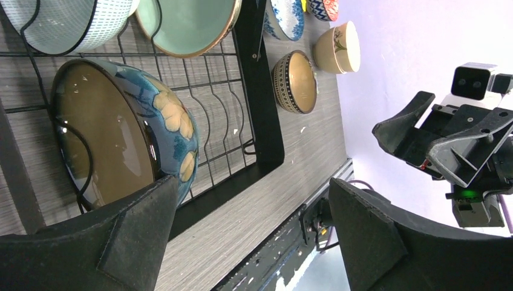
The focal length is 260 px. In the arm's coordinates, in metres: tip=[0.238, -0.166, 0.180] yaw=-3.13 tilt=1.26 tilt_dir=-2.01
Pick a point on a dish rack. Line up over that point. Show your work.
Dish rack: at (219, 81)
Spot straight below the gripper: (195, 180)
Error right in the image ≈ 0.115 m
Error up in the image ≈ 0.133 m
Image right, in the arm's axes = (cos(yaw), sin(yaw)) = (cos(-3.13), sin(-3.13)) = (-1.000, -0.012)
Image up, in the arm's axes = (-sin(yaw), cos(yaw)) = (0.012, -1.000)
Move = error right * image right + error up * image up = 0.115 * (-1.000, -0.012) + 0.133 * (0.012, -1.000) = (-0.113, -0.134) m
Goal = tip + move = (0.238, -0.166) + (-0.113, -0.134) = (0.125, -0.300) m
Distance to move = sqrt((-0.113)^2 + (-0.134)^2) = 0.175 m
Already lined up (within 0.02 m)? 0.175 >= 0.02, so no
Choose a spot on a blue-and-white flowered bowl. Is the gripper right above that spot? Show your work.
Blue-and-white flowered bowl: at (284, 17)
Spot straight below the gripper: (195, 180)
Error right in the image ≈ 0.270 m
Error up in the image ≈ 0.310 m
Image right, in the arm's axes = (cos(yaw), sin(yaw)) = (cos(-3.13), sin(-3.13)) = (-1.000, -0.012)
Image up, in the arm's axes = (-sin(yaw), cos(yaw)) = (0.012, -1.000)
Move = error right * image right + error up * image up = 0.270 * (-1.000, -0.012) + 0.310 * (0.012, -1.000) = (-0.266, -0.313) m
Goal = tip + move = (0.238, -0.166) + (-0.266, -0.313) = (-0.028, -0.479) m
Distance to move = sqrt((-0.266)^2 + (-0.313)^2) = 0.411 m
Lined up (within 0.02 m)? 0.411 >= 0.02, so no
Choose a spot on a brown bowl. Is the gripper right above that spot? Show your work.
Brown bowl: at (298, 83)
Spot straight below the gripper: (195, 180)
Error right in the image ≈ 0.315 m
Error up in the image ≈ 0.194 m
Image right, in the arm's axes = (cos(yaw), sin(yaw)) = (cos(-3.13), sin(-3.13)) = (-1.000, -0.012)
Image up, in the arm's axes = (-sin(yaw), cos(yaw)) = (0.012, -1.000)
Move = error right * image right + error up * image up = 0.315 * (-1.000, -0.012) + 0.194 * (0.012, -1.000) = (-0.313, -0.198) m
Goal = tip + move = (0.238, -0.166) + (-0.313, -0.198) = (-0.075, -0.364) m
Distance to move = sqrt((-0.313)^2 + (-0.198)^2) = 0.370 m
Lined up (within 0.02 m)? 0.370 >= 0.02, so no
